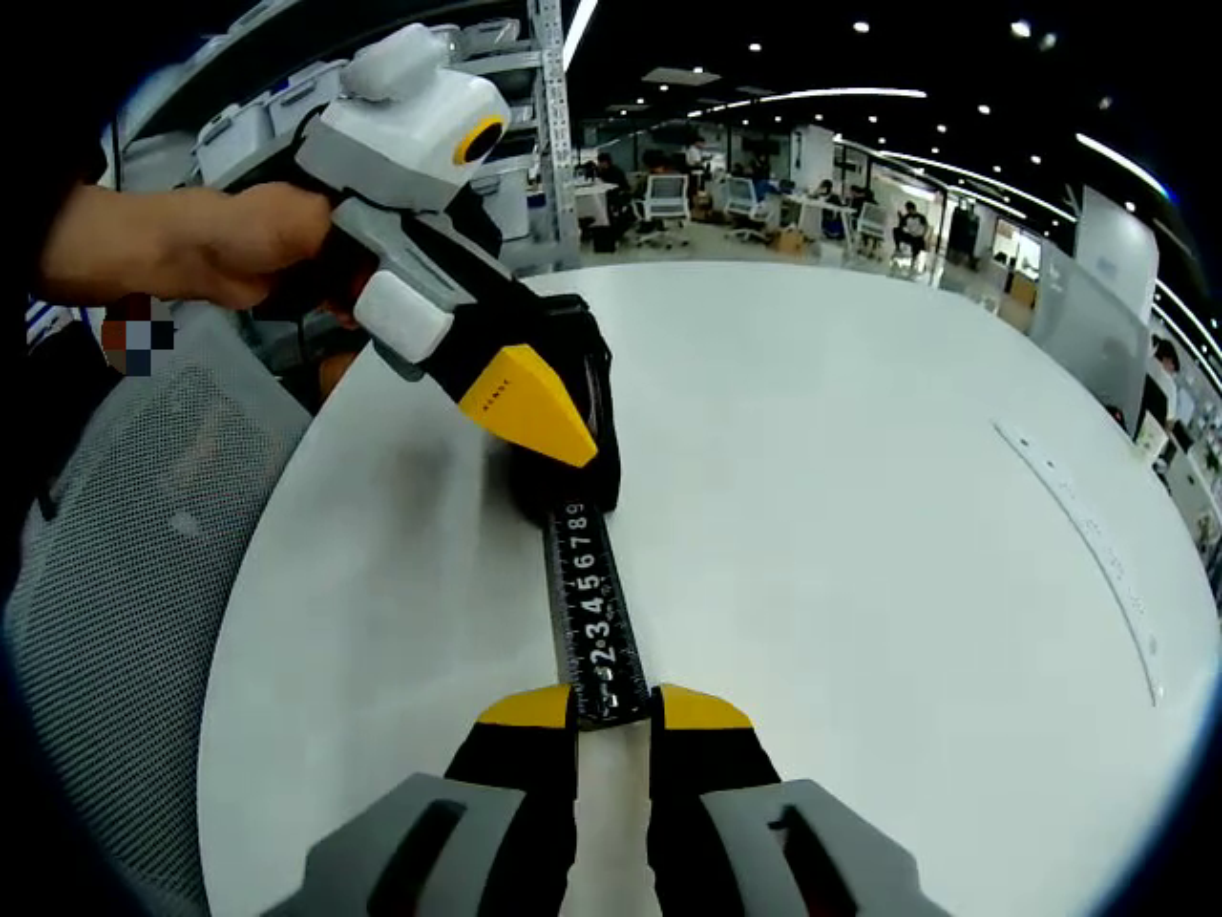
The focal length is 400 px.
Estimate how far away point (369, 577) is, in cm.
16.3
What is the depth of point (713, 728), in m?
0.079
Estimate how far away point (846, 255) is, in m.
3.336
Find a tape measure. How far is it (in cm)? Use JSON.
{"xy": [596, 644], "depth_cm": 12.0}
